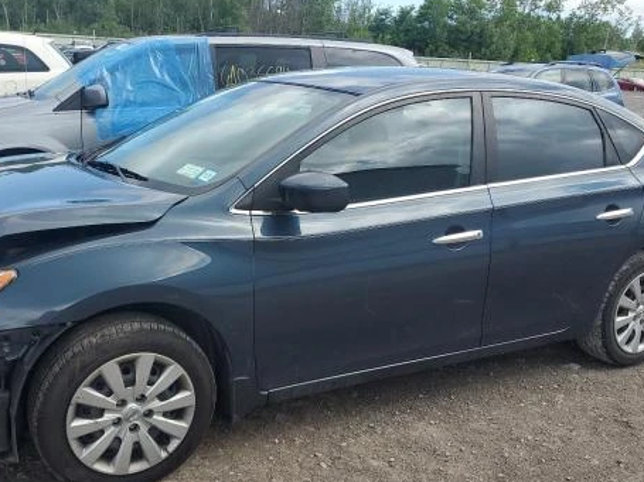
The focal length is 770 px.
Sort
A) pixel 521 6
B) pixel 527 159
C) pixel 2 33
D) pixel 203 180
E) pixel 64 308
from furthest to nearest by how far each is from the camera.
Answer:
1. pixel 521 6
2. pixel 2 33
3. pixel 527 159
4. pixel 203 180
5. pixel 64 308

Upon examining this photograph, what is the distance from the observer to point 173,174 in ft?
11.5

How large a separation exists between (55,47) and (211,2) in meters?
34.9

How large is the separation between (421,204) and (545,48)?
61.1m

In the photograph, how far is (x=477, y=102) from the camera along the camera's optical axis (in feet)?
12.9

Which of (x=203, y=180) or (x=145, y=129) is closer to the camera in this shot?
(x=203, y=180)

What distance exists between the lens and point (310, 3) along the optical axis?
905 inches

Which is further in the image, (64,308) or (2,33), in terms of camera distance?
(2,33)

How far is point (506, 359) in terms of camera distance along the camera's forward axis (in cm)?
466

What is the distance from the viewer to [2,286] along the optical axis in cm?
276

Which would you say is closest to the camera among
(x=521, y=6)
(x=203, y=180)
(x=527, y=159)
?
(x=203, y=180)

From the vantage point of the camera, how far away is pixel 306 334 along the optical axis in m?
3.33

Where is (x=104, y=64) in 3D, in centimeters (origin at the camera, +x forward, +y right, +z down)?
(695, -195, -158)

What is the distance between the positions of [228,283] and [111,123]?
400 centimetres

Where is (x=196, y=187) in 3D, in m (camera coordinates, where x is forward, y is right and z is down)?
(3.31, -0.54, -0.23)

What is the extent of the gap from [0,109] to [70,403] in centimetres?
446

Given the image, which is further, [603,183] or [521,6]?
[521,6]

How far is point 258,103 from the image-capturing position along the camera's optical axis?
3.93 meters

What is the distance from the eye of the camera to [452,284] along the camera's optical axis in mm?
3679

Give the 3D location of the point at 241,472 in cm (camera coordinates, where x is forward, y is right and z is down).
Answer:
(326, -35, 99)

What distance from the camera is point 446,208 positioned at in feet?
12.0

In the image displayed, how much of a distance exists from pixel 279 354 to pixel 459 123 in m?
1.47

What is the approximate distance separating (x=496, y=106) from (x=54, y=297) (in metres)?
2.37
